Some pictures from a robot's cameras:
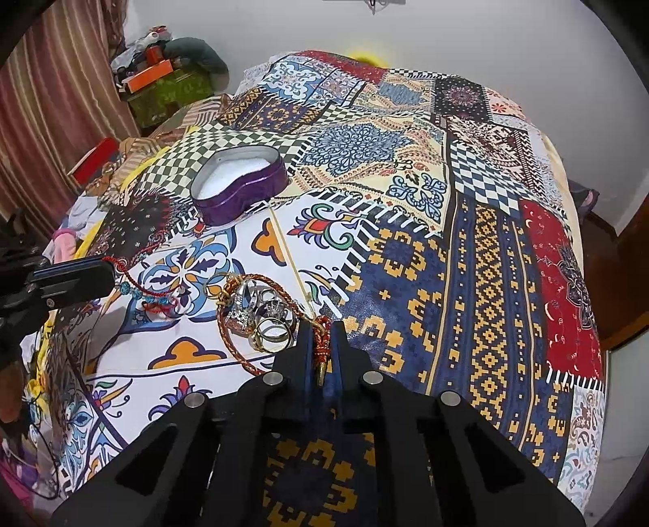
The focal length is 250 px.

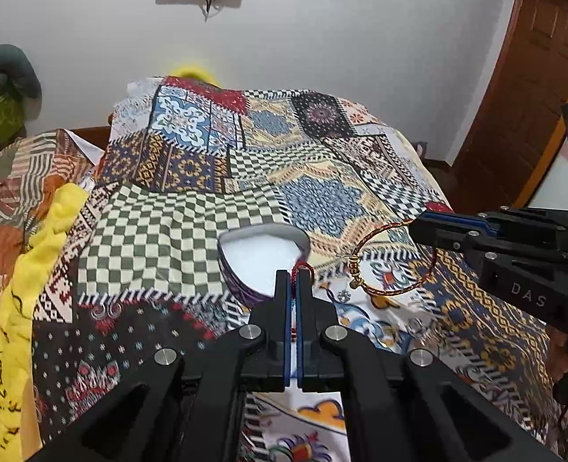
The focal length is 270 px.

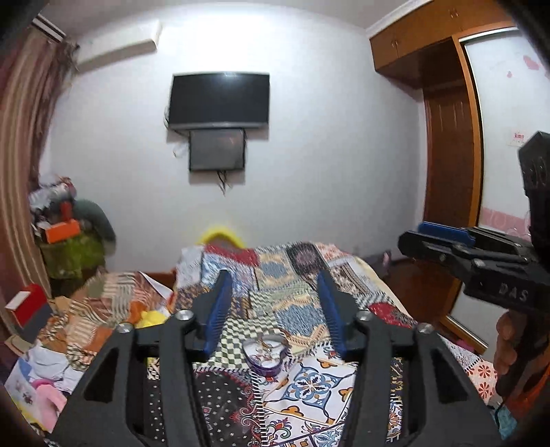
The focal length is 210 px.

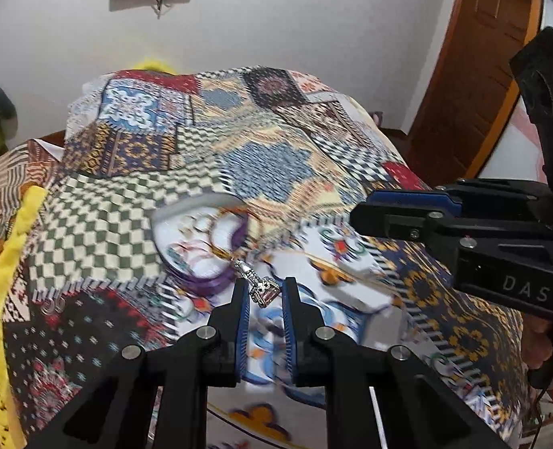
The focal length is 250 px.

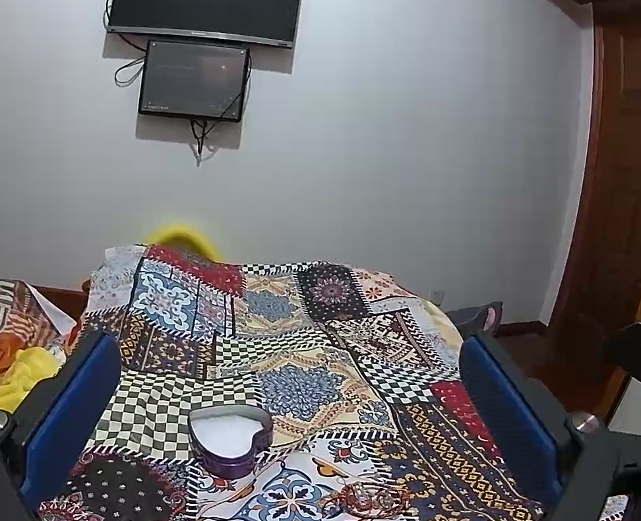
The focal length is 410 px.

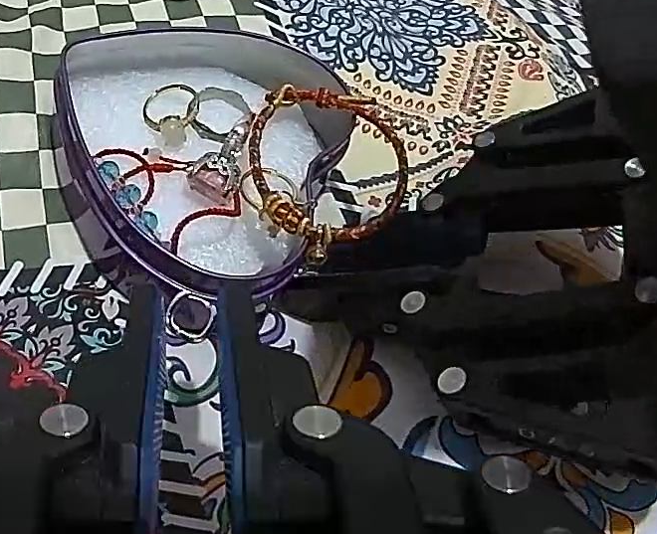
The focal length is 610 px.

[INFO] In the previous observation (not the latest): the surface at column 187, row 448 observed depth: 429 mm.
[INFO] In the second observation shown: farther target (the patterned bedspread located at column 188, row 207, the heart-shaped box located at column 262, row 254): The patterned bedspread.
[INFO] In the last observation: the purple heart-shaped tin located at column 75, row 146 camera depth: 171 mm.
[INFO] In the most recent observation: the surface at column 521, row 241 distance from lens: 202 mm.
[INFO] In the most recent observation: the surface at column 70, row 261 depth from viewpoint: 179 mm.
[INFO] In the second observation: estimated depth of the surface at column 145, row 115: 465 mm.
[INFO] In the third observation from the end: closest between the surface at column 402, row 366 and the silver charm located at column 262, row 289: The surface at column 402, row 366.
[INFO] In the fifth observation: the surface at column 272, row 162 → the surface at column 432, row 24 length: 975 mm.
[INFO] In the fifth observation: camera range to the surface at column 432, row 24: 1556 mm.
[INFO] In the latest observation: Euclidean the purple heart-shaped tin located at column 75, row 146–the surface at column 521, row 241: 148 mm.
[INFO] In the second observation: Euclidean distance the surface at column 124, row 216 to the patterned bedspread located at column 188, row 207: 90 mm.
